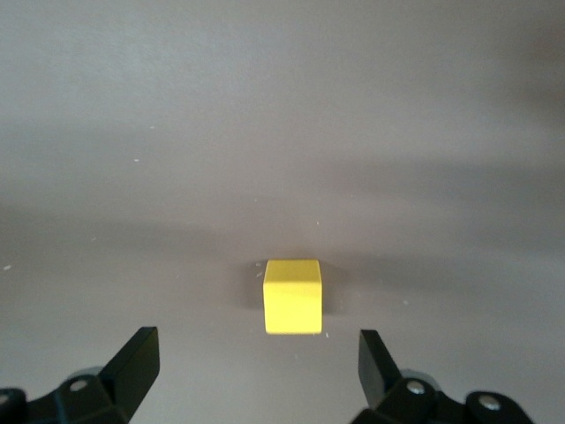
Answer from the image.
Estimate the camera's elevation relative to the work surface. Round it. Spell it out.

Thirty-one centimetres.

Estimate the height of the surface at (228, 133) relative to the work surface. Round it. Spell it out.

Zero centimetres.

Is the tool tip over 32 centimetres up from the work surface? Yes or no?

No.

